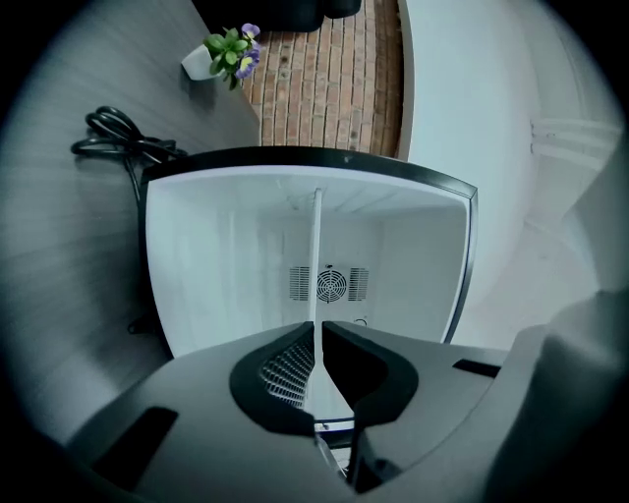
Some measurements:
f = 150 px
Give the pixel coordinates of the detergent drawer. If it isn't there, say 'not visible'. not visible
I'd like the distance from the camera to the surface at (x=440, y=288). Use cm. 17.3 cm
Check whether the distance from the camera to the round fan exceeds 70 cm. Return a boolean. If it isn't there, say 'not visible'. False
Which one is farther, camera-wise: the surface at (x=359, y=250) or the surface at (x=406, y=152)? The surface at (x=406, y=152)
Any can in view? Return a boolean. False
